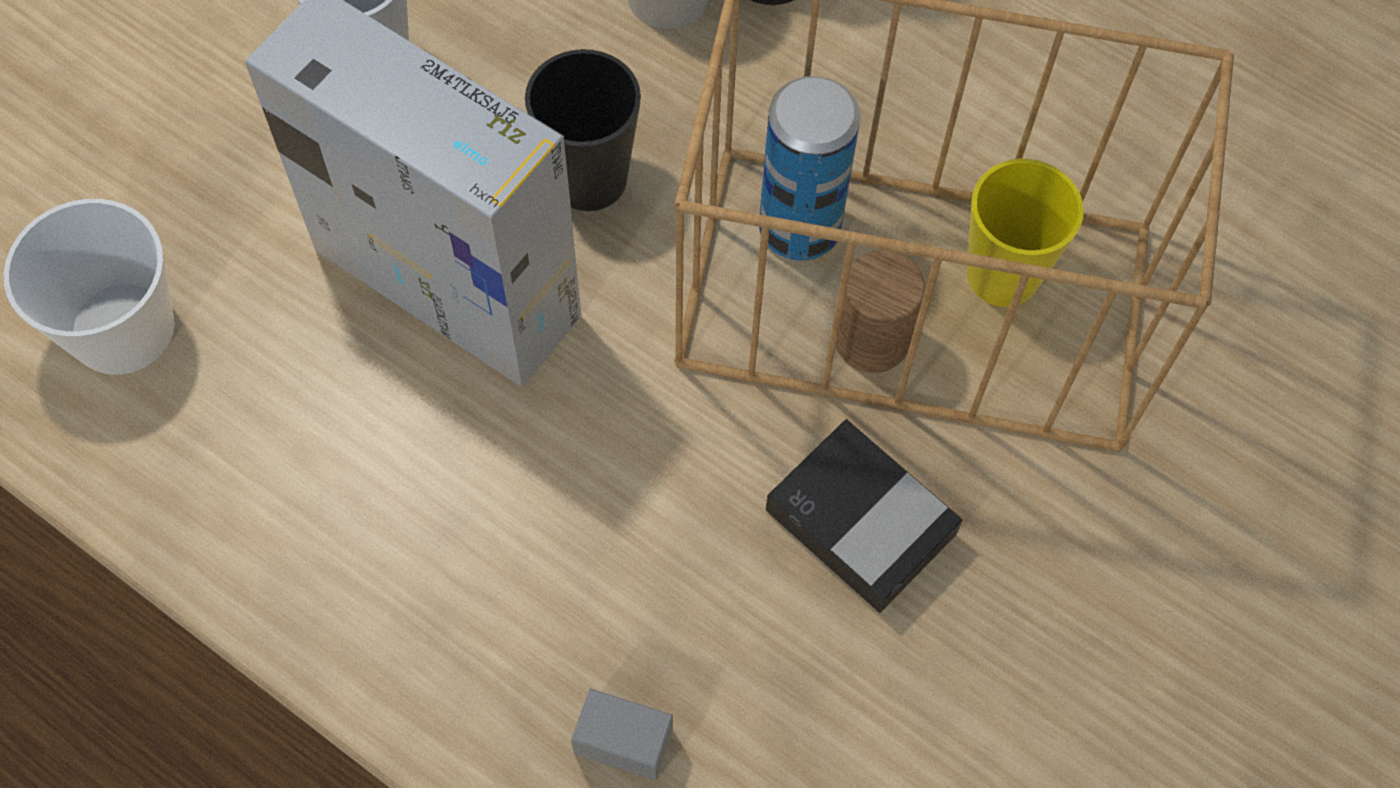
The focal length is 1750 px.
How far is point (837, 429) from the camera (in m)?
1.038
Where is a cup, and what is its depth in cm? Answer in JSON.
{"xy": [586, 113], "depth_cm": 111.6}
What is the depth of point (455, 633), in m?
1.010
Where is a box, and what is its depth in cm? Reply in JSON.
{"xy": [863, 515], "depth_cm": 101.5}
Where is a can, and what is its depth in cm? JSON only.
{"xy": [808, 162], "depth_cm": 100.6}
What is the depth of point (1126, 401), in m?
1.070
